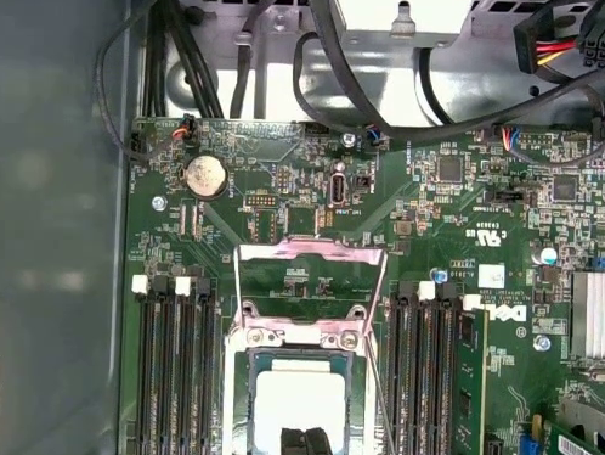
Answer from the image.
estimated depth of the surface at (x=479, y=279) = 24.5 cm
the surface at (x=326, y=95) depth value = 26.1 cm
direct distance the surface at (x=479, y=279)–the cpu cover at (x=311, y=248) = 8.6 cm
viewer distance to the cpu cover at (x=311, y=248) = 24.0 cm
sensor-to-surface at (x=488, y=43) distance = 26.6 cm
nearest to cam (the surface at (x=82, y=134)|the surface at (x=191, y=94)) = the surface at (x=82, y=134)
